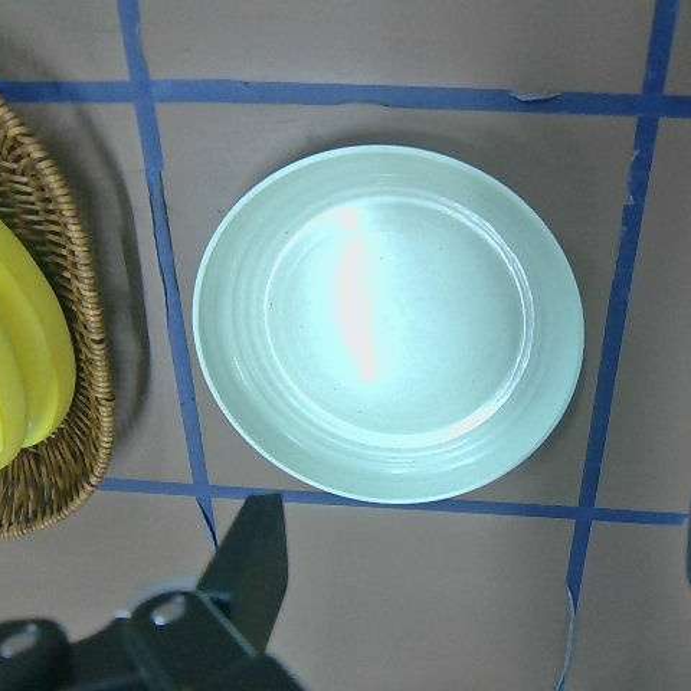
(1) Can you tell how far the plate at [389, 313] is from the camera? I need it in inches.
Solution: 13.8 inches
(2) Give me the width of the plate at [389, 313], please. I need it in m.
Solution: 0.195 metres
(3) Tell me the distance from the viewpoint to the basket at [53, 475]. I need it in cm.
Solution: 39.4 centimetres
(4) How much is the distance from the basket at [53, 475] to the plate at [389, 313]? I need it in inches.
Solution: 8.9 inches
